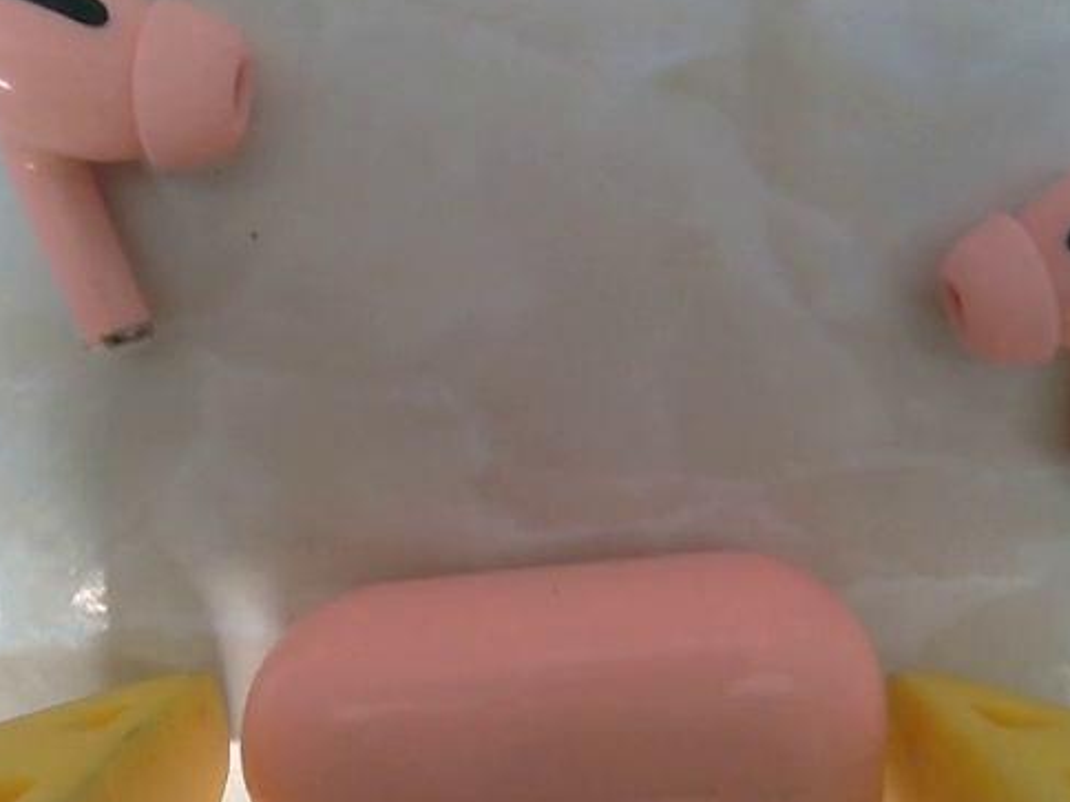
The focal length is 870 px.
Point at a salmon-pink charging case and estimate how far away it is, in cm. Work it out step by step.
Pixel: (646, 732)
Endpoints: (244, 730), (883, 730)
Size in pixels = 883 − 244 = 639 px
Physical size ≈ 5.7 cm
Depth = focal length × physical size / size in pixels = 870 × 5.7 / 639 = 7.8 cm
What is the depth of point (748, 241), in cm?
8.1
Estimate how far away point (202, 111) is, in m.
0.069
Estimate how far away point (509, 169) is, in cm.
7.8
